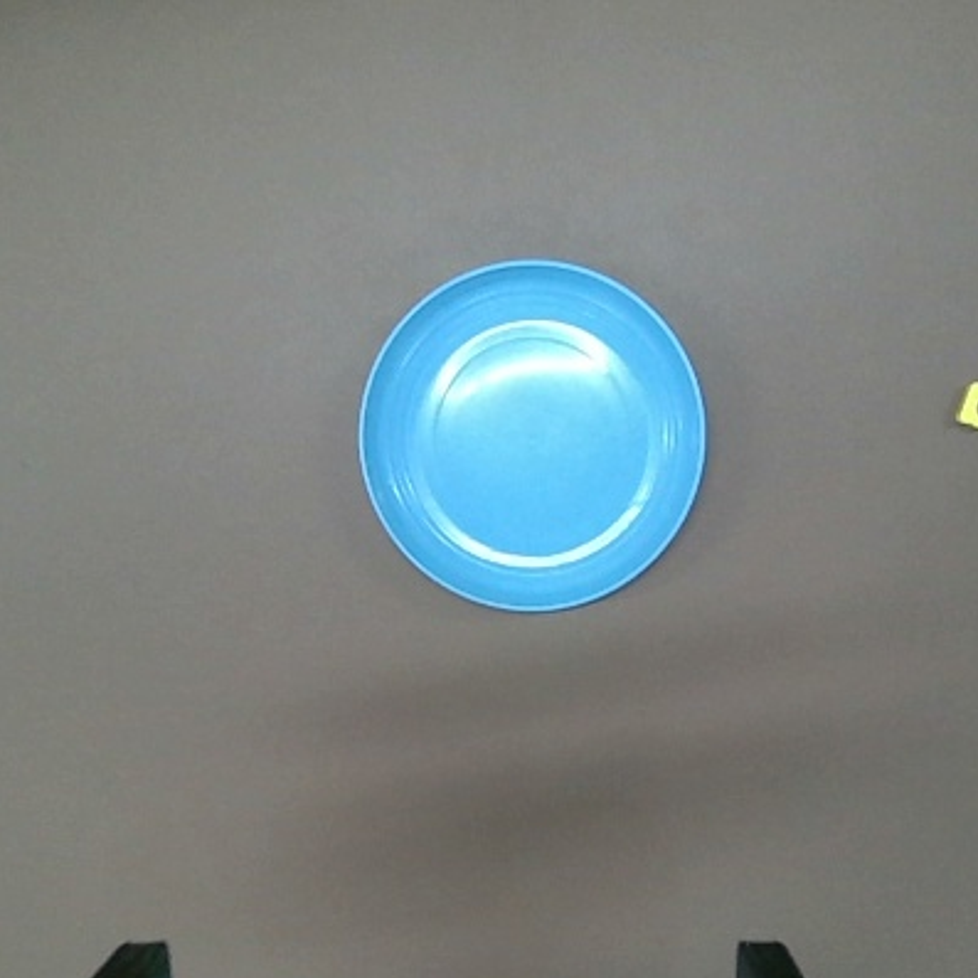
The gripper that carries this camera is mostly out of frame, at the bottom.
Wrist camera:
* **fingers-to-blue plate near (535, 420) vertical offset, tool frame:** Up by 13.4 centimetres
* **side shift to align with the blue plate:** Right by 2.0 centimetres
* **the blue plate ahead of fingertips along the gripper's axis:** 41.1 centimetres
